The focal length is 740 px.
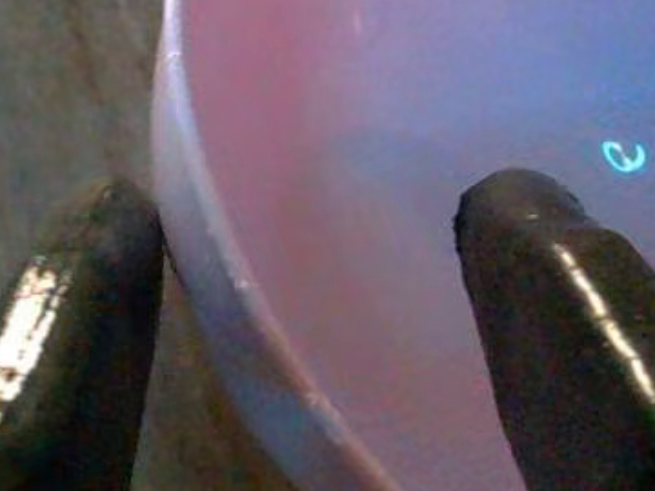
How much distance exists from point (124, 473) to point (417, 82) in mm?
114

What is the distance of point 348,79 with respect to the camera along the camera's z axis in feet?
0.51

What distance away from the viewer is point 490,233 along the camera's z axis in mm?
90

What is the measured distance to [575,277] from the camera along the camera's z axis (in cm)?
7.4

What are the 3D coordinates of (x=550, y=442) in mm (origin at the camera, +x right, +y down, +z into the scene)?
(22, 20, 79)

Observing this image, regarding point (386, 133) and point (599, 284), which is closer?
point (599, 284)

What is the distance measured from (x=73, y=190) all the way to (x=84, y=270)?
8.0 centimetres

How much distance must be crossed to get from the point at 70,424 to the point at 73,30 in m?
0.13

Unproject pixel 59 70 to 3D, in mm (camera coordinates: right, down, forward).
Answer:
(-61, -39, 159)

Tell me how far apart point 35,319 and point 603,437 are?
5.2 cm

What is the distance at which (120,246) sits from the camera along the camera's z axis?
0.08 metres

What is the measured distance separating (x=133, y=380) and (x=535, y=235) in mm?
46

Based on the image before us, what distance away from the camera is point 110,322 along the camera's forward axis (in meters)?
0.07

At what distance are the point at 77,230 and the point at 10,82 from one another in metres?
0.09

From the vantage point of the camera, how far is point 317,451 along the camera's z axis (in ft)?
0.27

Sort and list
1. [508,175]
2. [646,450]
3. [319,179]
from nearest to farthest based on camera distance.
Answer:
1. [646,450]
2. [508,175]
3. [319,179]

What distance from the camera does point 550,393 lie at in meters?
0.08

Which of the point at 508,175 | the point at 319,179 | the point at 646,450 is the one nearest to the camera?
the point at 646,450

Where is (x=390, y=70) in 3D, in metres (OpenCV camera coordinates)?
(0.014, -0.039, 0.162)

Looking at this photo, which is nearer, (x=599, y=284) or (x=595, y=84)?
(x=599, y=284)

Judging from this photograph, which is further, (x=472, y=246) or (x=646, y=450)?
(x=472, y=246)

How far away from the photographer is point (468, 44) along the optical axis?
0.560 feet

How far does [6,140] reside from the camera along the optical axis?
145 mm
